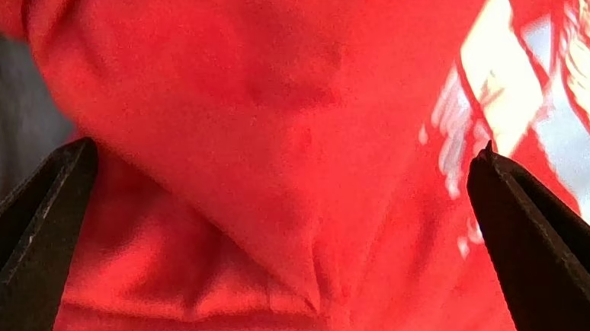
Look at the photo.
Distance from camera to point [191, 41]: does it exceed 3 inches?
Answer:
yes
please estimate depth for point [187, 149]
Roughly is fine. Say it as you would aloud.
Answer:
five inches
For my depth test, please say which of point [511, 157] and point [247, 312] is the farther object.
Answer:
point [511, 157]
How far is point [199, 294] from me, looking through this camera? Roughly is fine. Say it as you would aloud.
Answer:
five inches
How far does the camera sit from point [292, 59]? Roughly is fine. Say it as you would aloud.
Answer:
five inches
